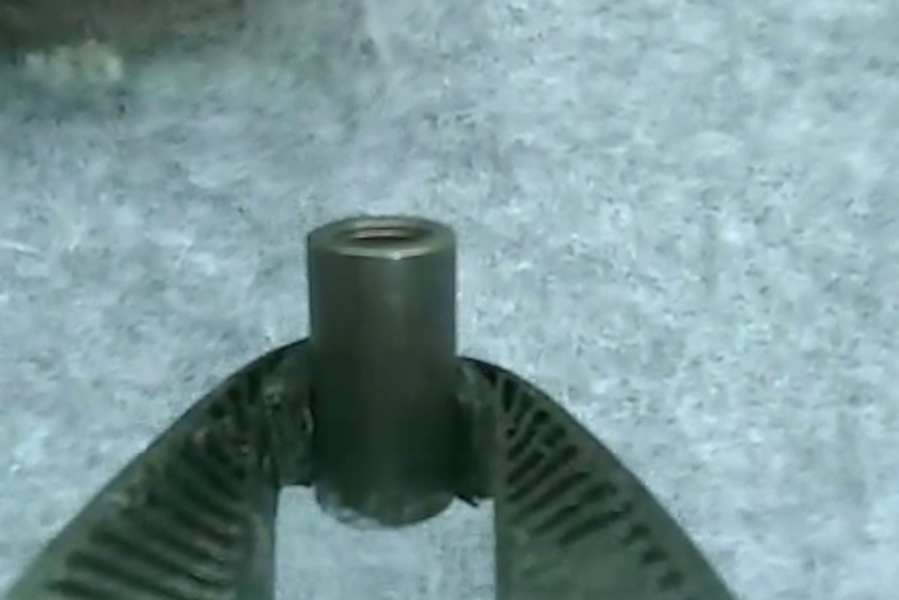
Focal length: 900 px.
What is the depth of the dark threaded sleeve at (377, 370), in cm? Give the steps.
True span ≈ 1.9 cm
Edges: (311, 375), (459, 365)
Span in pixels = √((459 − 311)² + (375 − 365)²) = 148 px
Depth = focal length × true span ÷ span in pixels = 900 × 1.9 ÷ 148 = 11.6 cm
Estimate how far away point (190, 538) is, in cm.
8.9
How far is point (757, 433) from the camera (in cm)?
15.5
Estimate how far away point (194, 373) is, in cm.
16.0
